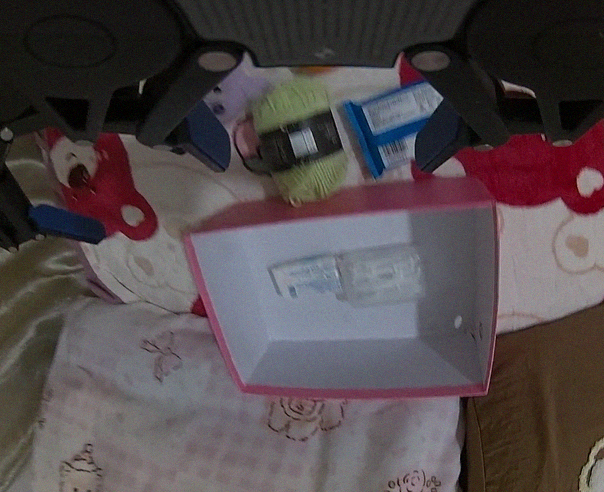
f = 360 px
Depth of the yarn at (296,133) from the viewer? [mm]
313
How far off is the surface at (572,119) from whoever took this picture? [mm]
71
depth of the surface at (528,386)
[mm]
323
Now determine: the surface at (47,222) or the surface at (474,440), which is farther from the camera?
surface at (474,440)
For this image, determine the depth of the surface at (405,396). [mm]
346
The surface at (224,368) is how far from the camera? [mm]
450
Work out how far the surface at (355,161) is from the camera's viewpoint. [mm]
379
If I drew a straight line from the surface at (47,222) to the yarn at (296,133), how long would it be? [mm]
216
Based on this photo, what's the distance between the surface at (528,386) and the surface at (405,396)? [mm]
143
